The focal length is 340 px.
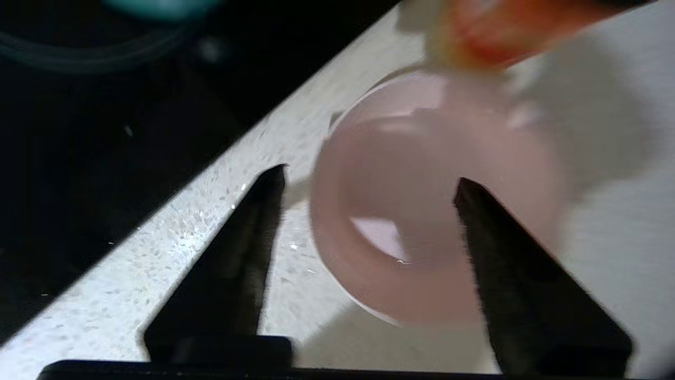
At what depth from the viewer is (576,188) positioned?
0.215m

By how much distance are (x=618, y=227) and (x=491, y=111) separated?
116 mm

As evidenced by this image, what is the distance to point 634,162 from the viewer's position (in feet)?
0.700

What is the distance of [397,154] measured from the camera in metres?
0.203

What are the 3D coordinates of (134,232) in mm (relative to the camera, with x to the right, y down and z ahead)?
(-124, 23, 208)

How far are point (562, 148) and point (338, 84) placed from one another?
14.3 cm

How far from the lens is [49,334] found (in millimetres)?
215

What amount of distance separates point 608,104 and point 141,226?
29.5cm

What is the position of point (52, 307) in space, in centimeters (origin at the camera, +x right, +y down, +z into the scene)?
(-17.8, 7.1, 21.3)

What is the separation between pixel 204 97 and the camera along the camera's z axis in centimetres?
20.3

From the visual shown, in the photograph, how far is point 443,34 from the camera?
20.1 cm

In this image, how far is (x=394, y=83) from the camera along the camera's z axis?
0.651 ft

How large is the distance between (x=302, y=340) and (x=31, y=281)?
0.169 meters

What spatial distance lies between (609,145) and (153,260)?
0.957ft

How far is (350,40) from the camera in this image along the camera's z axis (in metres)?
0.199

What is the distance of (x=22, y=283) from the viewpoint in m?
0.207

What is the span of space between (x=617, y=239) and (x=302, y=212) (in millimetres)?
205

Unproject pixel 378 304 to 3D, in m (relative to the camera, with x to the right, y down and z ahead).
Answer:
(0.024, 0.066, 0.204)
